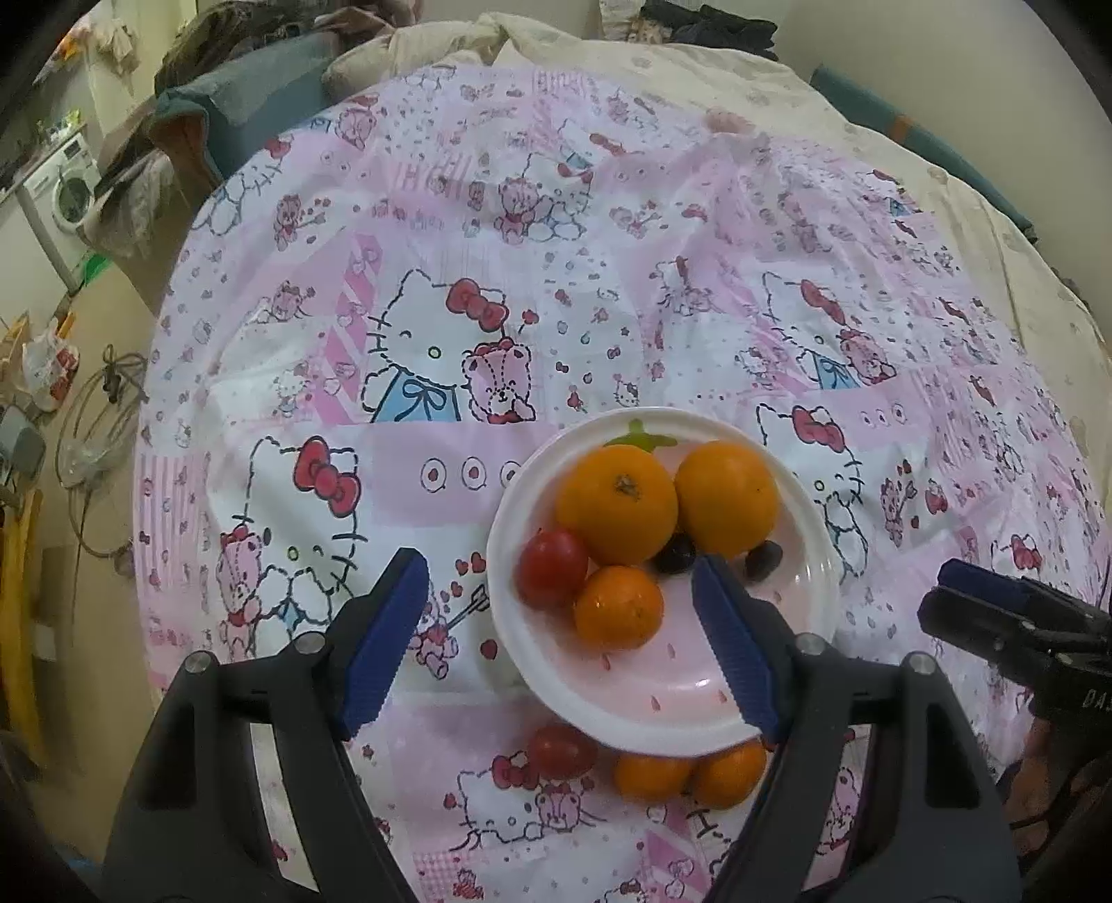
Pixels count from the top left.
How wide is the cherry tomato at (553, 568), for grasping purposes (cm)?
About 3.3 centimeters, judging by the image.

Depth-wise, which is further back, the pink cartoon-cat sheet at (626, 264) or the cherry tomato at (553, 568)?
Looks like the pink cartoon-cat sheet.

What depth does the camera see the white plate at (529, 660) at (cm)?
I'd say 17.4 centimeters.

